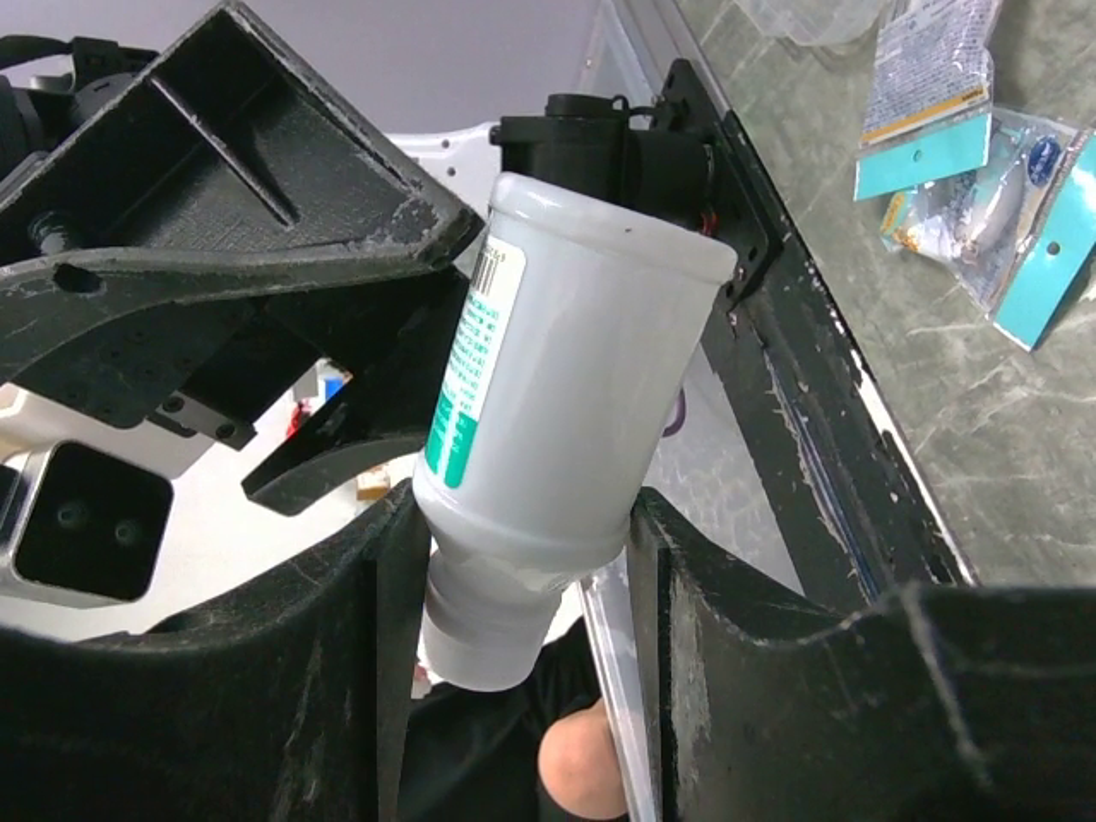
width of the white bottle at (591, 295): 3.9 centimetres.
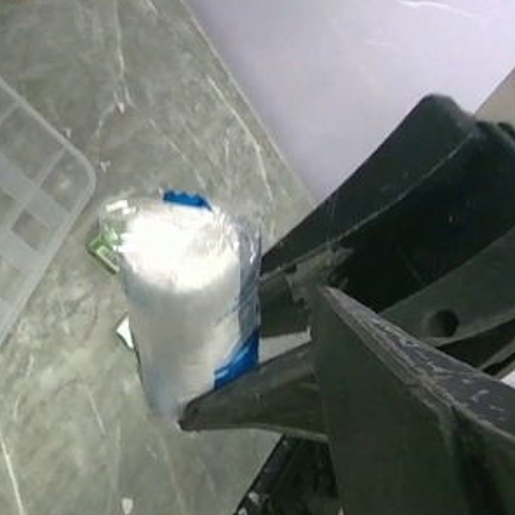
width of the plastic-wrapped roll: 3.3 centimetres.
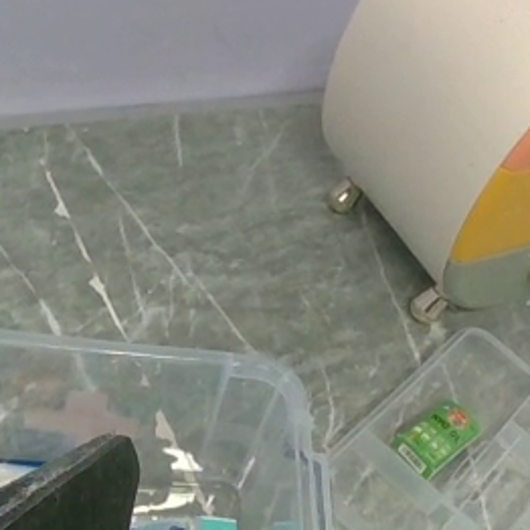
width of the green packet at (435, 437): 3.4 centimetres.
